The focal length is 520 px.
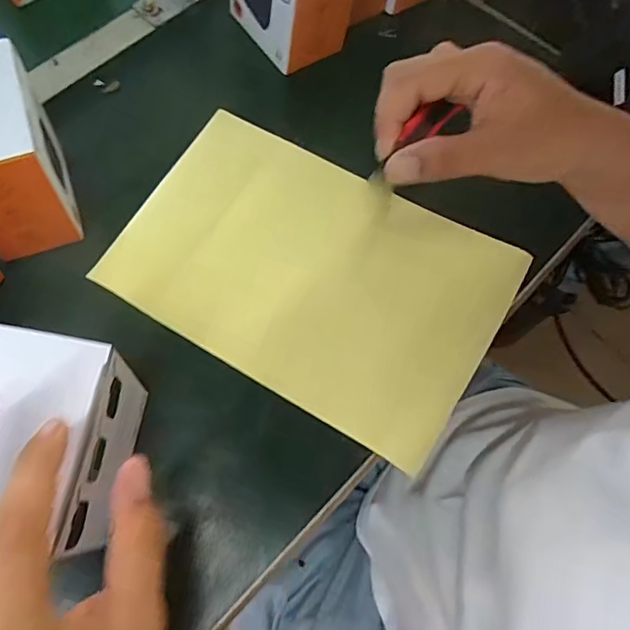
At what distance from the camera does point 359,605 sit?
1.531 ft

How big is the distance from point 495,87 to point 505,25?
29.8cm

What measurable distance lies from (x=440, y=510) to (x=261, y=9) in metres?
0.438

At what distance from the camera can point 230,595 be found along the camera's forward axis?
0.452m

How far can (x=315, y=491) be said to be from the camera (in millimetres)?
479

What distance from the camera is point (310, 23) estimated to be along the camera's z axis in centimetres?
42.2

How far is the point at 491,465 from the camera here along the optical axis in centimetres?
41.6

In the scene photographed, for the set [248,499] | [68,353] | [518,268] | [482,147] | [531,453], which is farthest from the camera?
[248,499]

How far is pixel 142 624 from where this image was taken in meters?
0.196

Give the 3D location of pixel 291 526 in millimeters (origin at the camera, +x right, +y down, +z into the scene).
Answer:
(-26, 185, 474)

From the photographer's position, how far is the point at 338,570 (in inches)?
18.99

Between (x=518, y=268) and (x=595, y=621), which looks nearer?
(x=595, y=621)

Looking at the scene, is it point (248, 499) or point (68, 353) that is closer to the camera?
point (68, 353)

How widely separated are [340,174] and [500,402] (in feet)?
0.864

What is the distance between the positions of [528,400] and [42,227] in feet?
1.476

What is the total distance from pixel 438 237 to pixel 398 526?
0.784 feet

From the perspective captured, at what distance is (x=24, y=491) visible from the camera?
0.173 metres

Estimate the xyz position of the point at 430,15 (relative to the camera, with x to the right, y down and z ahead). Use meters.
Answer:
(0.106, -0.289, 0.507)

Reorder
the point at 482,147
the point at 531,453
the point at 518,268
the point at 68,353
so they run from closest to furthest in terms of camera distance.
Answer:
1. the point at 68,353
2. the point at 482,147
3. the point at 531,453
4. the point at 518,268

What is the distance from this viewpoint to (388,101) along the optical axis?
29.5cm

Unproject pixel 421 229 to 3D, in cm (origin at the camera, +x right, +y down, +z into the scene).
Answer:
(8.1, -7.1, 43.7)

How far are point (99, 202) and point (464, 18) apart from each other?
0.424 m
